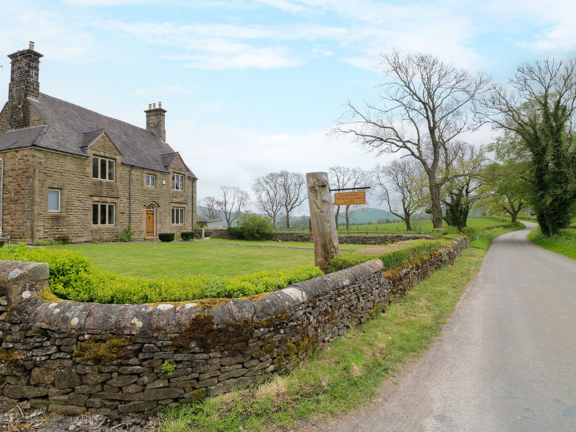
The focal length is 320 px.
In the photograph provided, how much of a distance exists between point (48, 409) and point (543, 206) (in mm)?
34252

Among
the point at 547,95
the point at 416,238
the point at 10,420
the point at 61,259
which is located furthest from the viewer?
the point at 547,95

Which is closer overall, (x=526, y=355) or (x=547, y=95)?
(x=526, y=355)

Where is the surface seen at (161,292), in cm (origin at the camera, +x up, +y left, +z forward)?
(-110, 182, 455)

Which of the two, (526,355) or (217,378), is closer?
(217,378)

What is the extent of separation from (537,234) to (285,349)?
37.1 metres

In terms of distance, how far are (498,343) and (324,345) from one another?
10.7 ft

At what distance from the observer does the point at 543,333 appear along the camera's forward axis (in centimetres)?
621

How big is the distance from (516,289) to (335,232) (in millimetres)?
6913

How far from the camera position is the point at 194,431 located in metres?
3.34

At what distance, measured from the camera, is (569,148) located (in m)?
27.3

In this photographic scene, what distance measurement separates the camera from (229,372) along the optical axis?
13.1ft

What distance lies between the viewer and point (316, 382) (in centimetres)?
432

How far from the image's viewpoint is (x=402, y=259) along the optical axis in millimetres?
9570

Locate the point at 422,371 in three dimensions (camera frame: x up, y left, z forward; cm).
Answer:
(-237, -205, 483)

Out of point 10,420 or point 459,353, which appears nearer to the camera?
point 10,420

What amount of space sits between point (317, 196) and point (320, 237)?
102 centimetres

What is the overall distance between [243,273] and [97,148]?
18.1m

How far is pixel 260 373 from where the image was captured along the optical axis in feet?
13.9

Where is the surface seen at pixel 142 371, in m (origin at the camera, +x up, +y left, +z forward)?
(-1.82, 1.70, 3.71)

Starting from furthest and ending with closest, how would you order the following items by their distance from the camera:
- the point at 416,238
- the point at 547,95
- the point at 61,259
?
the point at 547,95 > the point at 416,238 > the point at 61,259

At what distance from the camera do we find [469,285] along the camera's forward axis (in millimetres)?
11273

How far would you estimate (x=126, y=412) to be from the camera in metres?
3.68
